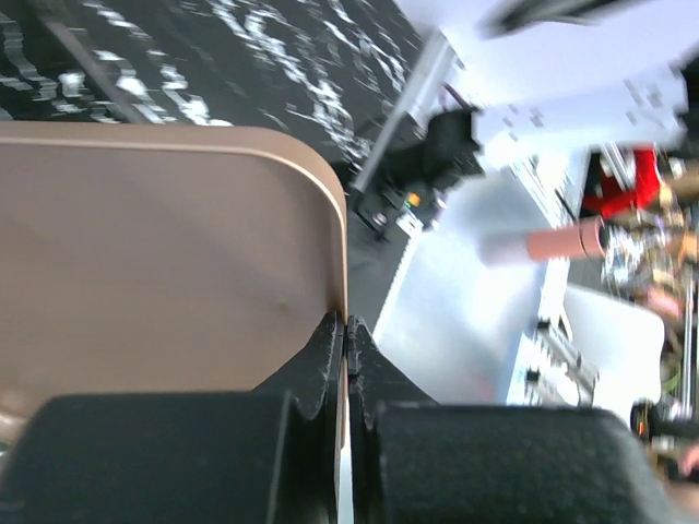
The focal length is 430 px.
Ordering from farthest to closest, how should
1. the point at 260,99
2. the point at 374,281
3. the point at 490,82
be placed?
the point at 490,82
the point at 374,281
the point at 260,99

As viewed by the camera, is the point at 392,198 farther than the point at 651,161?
No

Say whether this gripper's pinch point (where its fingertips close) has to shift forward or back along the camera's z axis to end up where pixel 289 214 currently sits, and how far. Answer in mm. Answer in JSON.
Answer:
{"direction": "back", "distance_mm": 22}

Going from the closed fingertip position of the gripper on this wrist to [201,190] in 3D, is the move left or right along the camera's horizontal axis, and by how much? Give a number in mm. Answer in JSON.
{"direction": "left", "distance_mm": 41}

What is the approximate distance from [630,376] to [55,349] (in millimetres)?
1471

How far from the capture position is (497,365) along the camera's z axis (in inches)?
29.47

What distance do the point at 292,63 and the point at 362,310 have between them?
1.047 ft

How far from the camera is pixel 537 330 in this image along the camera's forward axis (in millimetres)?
840

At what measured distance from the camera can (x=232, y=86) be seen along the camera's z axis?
0.46 m

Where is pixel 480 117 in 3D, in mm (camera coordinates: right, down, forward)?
(148, -171, 487)

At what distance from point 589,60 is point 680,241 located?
3116 millimetres

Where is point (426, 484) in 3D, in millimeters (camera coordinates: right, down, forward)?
(5, 15, 29)

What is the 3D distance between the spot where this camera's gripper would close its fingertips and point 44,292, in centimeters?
11.4

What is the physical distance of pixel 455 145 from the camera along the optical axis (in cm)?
49.5

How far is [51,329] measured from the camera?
6.86 inches

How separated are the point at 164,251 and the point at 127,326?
0.05 metres

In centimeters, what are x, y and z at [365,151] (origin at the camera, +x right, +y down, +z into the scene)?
(2.0, -15.9, 58.9)

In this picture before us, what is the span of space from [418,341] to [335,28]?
17.72 inches

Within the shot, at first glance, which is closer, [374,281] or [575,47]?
[374,281]

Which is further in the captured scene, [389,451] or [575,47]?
[575,47]

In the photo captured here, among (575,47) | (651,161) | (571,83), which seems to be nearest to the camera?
(575,47)

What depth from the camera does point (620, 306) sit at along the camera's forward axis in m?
1.43

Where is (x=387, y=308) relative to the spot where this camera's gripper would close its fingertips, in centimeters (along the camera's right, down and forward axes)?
(5.1, 3.9, 43.4)

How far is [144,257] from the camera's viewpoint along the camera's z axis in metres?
0.14

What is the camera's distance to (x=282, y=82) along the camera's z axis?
0.51 metres

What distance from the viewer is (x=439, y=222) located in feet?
2.25

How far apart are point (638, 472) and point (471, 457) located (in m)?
0.01
